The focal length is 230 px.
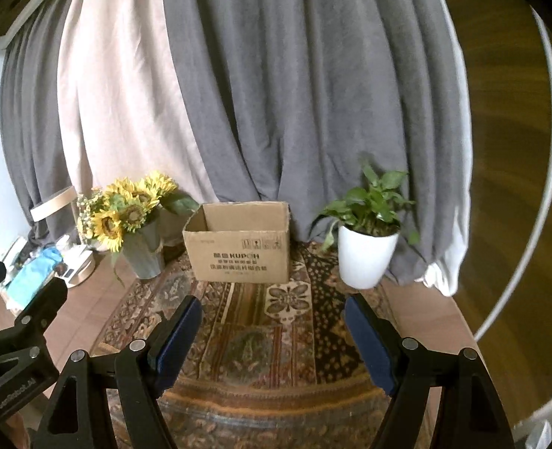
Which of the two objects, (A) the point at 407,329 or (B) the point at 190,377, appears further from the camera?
(A) the point at 407,329

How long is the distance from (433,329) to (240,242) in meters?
0.455

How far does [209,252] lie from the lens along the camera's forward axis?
489 mm

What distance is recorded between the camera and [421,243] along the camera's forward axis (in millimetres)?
428

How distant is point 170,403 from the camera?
261 mm

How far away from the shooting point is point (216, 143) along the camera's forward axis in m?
0.501

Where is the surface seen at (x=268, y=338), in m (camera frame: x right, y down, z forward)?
(-0.013, 0.212, 0.395)

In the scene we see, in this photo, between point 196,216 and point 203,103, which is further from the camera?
point 196,216

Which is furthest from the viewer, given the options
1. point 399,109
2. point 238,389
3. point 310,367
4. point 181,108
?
point 181,108

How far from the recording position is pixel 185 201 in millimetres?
577

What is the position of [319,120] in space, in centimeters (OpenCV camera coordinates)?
(10.2, -24.5, 49.9)

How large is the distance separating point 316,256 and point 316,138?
0.304m

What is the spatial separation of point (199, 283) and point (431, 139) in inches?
23.70

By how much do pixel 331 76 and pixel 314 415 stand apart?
66.0 cm

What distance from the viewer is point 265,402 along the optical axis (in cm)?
27.7

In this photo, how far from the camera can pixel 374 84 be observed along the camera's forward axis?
364 mm

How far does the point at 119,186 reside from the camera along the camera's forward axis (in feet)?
1.460

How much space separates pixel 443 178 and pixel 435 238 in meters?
0.135

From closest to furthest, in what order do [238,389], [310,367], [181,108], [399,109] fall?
[238,389] < [310,367] < [399,109] < [181,108]

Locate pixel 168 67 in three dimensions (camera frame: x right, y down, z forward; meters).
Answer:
(-0.284, -0.424, 0.462)

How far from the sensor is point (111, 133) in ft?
1.606

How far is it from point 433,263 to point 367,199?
0.262m

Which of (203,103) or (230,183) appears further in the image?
(230,183)
